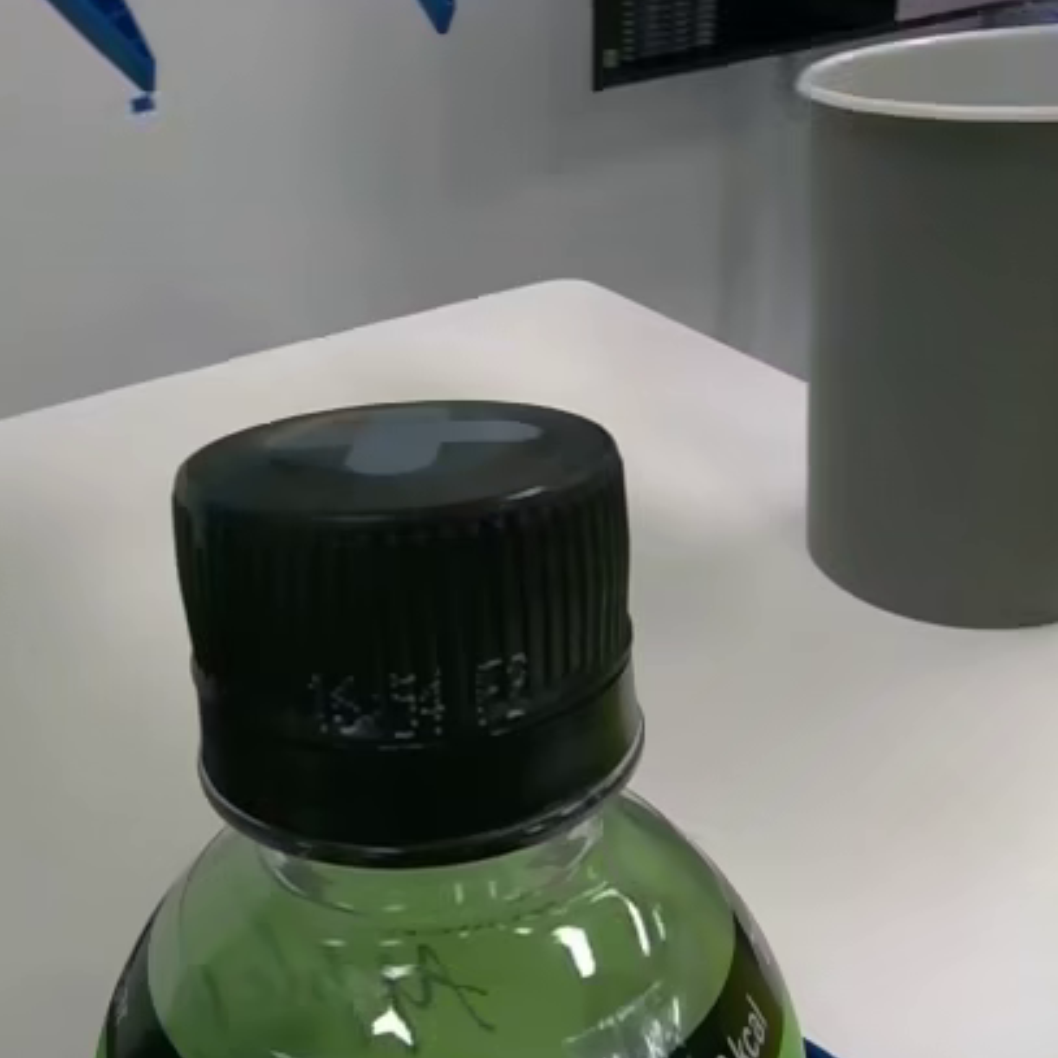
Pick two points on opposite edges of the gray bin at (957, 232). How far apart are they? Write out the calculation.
Actual size ≈ 28.5 cm
Opposite edges: (951, 35), (951, 622)
Apparent size = 622 − 35 = 587 px
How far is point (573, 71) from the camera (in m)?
1.724
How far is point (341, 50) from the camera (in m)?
1.551
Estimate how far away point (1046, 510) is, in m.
0.444
